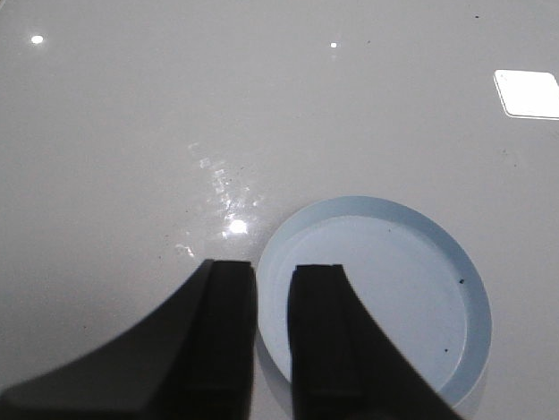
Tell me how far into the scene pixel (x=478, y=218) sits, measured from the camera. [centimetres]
41.5cm
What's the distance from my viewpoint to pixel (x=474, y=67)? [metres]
0.530m
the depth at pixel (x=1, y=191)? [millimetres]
402mm
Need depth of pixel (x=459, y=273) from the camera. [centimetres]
37.9cm
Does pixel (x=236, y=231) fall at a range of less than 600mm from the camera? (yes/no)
Yes
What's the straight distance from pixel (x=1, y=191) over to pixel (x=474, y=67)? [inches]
20.9in
